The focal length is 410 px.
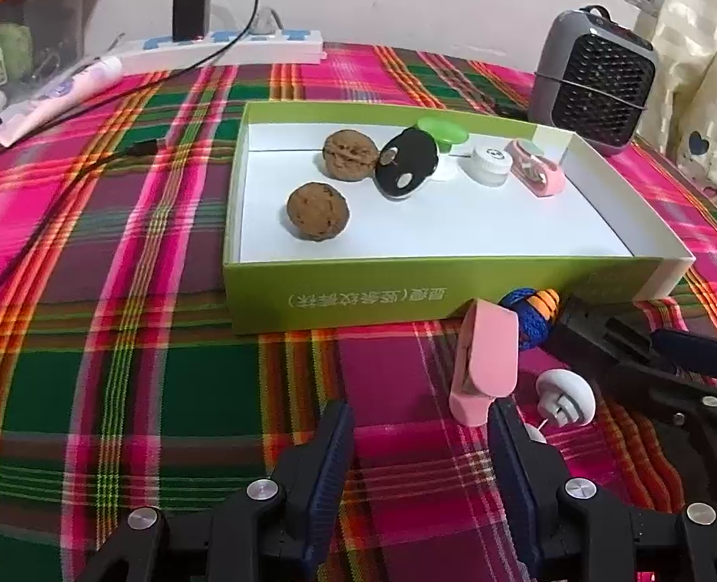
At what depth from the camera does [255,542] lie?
0.063 m

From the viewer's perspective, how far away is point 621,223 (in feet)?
0.768

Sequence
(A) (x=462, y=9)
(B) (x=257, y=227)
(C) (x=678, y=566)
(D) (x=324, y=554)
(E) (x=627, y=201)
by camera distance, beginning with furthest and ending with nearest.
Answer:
(A) (x=462, y=9) > (E) (x=627, y=201) > (B) (x=257, y=227) > (D) (x=324, y=554) > (C) (x=678, y=566)

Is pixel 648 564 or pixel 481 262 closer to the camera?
pixel 648 564

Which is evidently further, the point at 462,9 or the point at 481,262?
the point at 462,9

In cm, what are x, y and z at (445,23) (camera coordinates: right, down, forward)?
(11.9, -41.3, 53.0)

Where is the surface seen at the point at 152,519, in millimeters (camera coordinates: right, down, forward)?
(-43, 45, 67)

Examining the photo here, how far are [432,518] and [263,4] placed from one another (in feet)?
2.038

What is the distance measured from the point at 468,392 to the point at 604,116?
319 millimetres

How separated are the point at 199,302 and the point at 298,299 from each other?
0.050 metres

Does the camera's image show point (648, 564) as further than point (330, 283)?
No

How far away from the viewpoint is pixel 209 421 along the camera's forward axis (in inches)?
5.12

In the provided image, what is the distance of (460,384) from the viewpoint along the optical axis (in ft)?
0.450

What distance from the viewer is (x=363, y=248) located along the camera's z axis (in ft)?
0.640

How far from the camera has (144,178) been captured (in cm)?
22.1

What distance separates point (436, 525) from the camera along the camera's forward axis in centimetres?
11.3

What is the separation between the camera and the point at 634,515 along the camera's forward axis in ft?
0.200

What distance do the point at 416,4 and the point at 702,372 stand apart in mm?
598

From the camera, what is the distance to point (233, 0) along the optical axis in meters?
0.463

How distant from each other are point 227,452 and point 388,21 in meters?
0.607

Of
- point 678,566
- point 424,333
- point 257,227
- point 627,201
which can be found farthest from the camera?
point 627,201

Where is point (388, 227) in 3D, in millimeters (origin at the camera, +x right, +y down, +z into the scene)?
(15, -33, 210)

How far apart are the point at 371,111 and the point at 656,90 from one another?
68.8 centimetres
